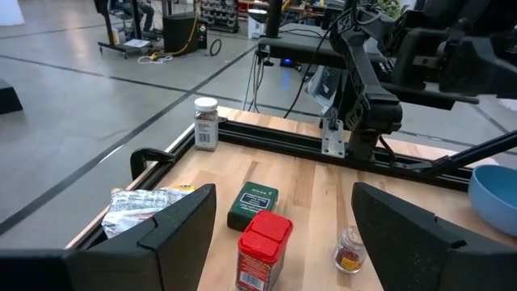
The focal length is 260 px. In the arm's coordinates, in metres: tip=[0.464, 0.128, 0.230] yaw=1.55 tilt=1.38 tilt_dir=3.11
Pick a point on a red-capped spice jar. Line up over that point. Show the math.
Red-capped spice jar: at (264, 237)
Going straight down, the gripper lands: below the image
Offset right in the image ~ 0.006 m
Offset up in the image ~ 0.115 m
Image right, in the arm's axes = (cos(yaw), sin(yaw)) = (cos(1.55), sin(1.55)) = (0.021, 1.000)
Image up, in the arm's axes = (-sin(yaw), cos(yaw)) = (-1.000, 0.021)
Move = offset right * image right + offset up * image up = 0.006 * (0.021, 1.000) + 0.115 * (-1.000, 0.021) = (-0.115, 0.008) m
Target = tip + move = (0.464, 0.128) + (-0.115, 0.008) = (0.349, 0.136) m
Distance to move = sqrt((-0.115)**2 + 0.008**2) = 0.115 m
Lined up before the move (within 0.02 m)? 0.115 >= 0.02, so no
